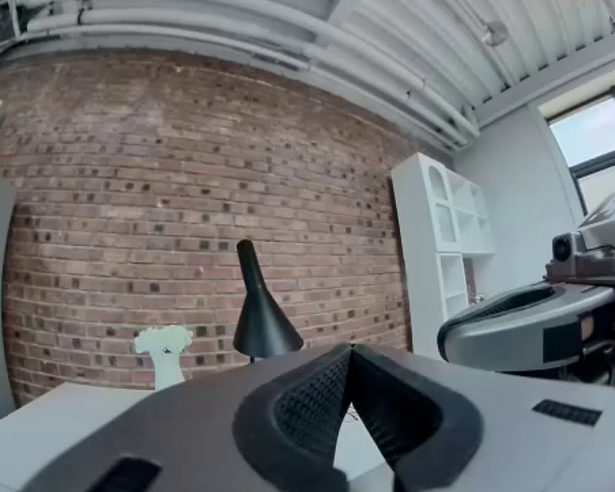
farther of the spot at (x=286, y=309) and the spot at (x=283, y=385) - The spot at (x=286, y=309)
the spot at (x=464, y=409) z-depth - 4 cm
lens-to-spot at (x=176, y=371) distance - 46 cm
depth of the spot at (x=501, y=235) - 149 cm
